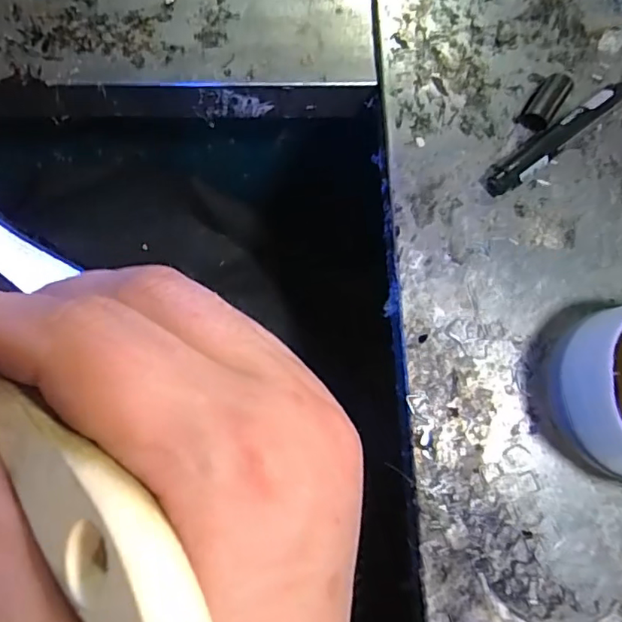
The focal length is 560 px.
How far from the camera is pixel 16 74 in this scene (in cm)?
34.3

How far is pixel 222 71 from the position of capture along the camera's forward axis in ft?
1.161

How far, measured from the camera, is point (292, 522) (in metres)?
0.093

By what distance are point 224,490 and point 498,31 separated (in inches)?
15.01

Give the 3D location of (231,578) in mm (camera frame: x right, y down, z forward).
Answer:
(-12, 40, 88)

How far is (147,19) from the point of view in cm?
35.2

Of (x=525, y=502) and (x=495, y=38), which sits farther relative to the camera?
(x=495, y=38)

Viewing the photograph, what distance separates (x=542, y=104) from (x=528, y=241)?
85 mm

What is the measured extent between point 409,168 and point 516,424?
16.1cm

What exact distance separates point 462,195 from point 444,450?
15.0 cm

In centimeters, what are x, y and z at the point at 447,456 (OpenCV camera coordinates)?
(7.2, 7.7, 31.7)

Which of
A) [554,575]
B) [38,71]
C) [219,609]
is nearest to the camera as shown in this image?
[219,609]

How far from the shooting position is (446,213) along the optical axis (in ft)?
1.126

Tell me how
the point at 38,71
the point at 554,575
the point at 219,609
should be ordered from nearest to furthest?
the point at 219,609
the point at 554,575
the point at 38,71

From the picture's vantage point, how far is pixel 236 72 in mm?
357

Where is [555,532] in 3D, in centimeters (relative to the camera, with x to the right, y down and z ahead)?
(12.6, 11.4, 31.6)

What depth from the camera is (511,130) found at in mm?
357

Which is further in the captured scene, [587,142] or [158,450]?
[587,142]

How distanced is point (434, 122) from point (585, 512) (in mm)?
238

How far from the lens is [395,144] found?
35.1cm

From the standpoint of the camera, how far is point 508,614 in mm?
305

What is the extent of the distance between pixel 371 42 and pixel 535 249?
0.173 m
